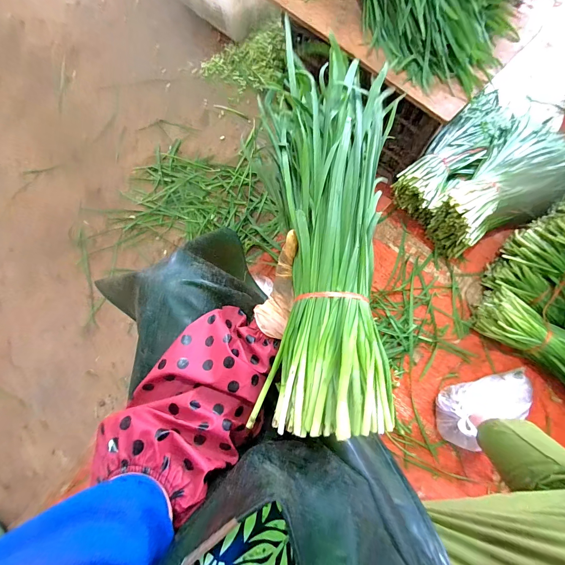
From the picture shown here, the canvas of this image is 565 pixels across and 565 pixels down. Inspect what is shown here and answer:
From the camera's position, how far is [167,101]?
3.109ft

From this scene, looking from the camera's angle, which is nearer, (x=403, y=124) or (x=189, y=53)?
(x=403, y=124)

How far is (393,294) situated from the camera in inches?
30.89

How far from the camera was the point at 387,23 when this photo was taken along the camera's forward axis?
595 millimetres

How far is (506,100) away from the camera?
36.19 inches

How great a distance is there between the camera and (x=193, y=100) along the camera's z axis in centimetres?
93.9

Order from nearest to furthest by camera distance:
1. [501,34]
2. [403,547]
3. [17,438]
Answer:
1. [403,547]
2. [501,34]
3. [17,438]

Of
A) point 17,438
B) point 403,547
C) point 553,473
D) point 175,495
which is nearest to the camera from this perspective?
point 175,495

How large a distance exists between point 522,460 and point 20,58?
67.40 inches

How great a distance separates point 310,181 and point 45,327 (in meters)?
0.909

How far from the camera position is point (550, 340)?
0.679 metres

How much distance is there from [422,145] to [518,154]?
0.987ft

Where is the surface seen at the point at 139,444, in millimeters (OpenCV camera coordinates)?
(-126, 143, 256)

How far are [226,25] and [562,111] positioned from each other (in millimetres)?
1068

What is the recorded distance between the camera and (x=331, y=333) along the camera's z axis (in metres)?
0.285

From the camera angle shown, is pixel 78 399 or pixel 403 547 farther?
pixel 78 399

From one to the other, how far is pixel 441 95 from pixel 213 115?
0.660 metres

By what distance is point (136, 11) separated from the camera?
103.8 cm

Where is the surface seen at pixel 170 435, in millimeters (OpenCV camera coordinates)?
(-101, 138, 263)

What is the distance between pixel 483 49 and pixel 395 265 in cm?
48.2

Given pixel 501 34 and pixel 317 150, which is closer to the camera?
pixel 317 150

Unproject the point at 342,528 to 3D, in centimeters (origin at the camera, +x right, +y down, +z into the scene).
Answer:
(4.9, 20.0, 23.6)

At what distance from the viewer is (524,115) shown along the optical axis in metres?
0.825
